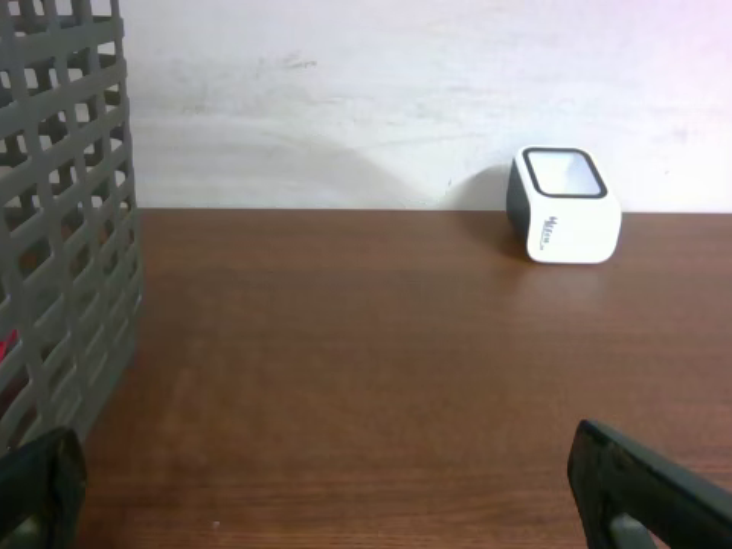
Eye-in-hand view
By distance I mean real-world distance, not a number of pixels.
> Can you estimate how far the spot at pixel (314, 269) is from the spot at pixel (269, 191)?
About 17.5cm.
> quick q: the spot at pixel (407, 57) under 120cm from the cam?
Yep.
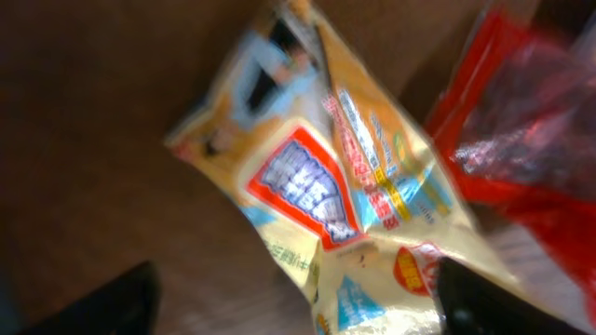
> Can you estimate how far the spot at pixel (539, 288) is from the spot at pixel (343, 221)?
About 13.7cm.
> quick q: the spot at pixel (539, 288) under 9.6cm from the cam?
Nope.
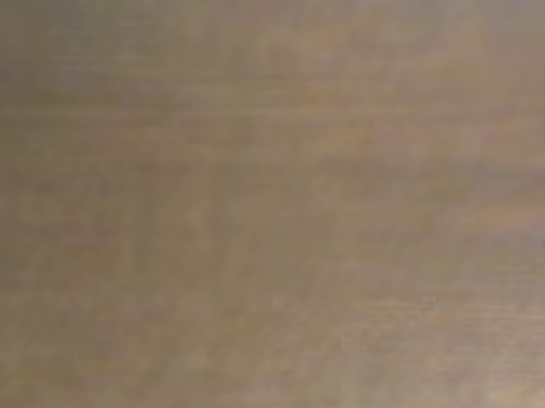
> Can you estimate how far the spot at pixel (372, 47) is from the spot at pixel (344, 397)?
About 13.5cm.
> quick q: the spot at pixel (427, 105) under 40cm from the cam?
Yep.
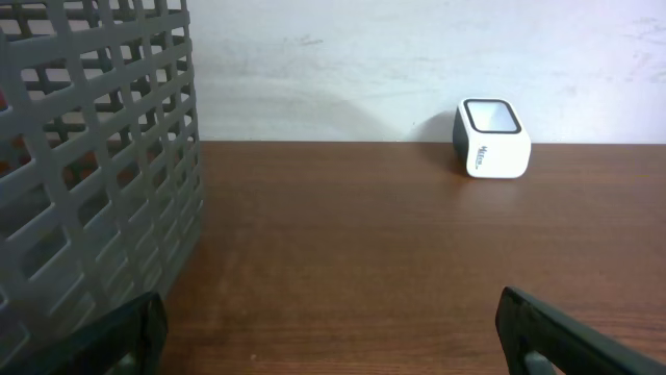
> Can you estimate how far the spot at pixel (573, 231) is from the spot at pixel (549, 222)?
About 2.7cm.
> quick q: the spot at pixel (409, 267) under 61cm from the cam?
Yep.
